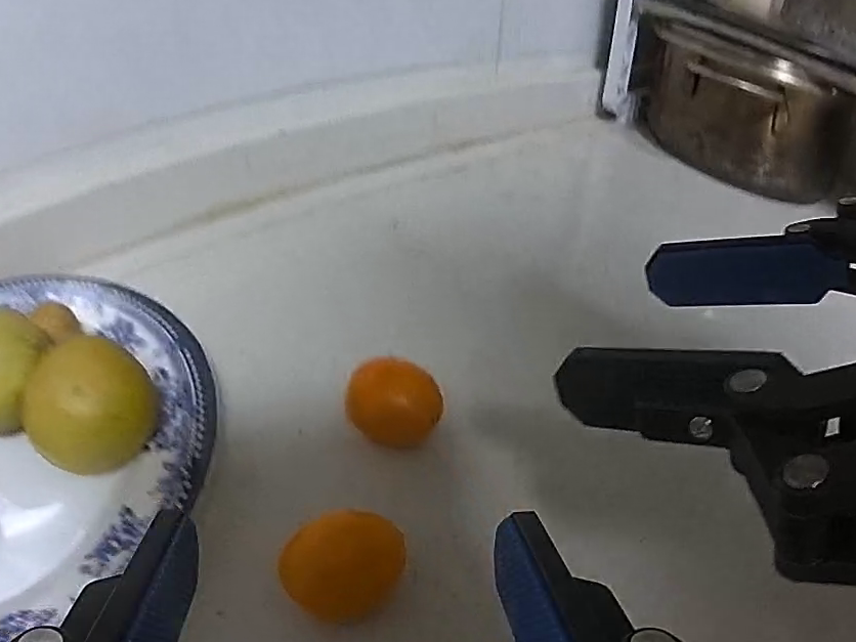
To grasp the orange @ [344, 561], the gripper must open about 3 centimetres.
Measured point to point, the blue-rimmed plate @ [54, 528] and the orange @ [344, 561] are 11 centimetres apart.
